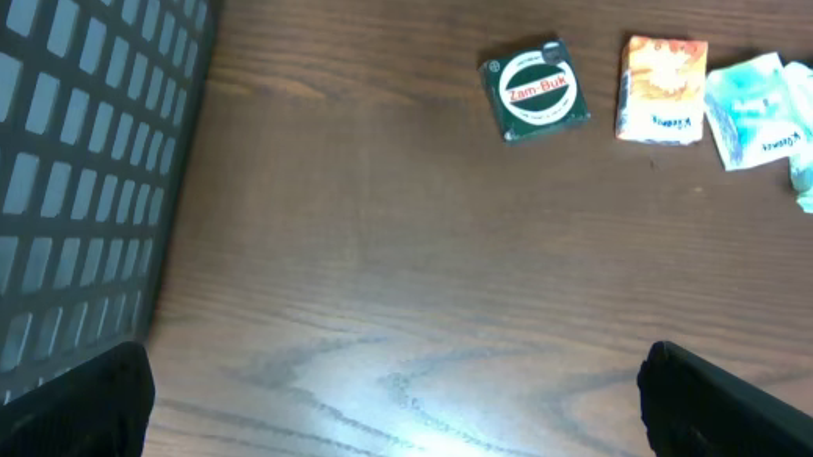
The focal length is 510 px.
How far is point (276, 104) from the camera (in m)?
0.409
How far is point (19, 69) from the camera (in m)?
0.200
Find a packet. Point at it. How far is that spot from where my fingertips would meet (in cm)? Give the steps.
Where the fingertips would meet: pixel (385, 372), depth ≈ 9.5 cm
Packet: pixel (754, 121), depth ≈ 35.1 cm
Ahead = object depth − fingertip depth = 35.1 − 9.5 = 25.6 cm
Right of the fingertips ≈ 25.4 cm
Down from the fingertips ≈ -8.3 cm
Straight-line distance = √(ahead² + right² + down²) = √(25.6² + 25.4² + (-8.3)²) = 37.0 cm
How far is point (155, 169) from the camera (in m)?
0.341
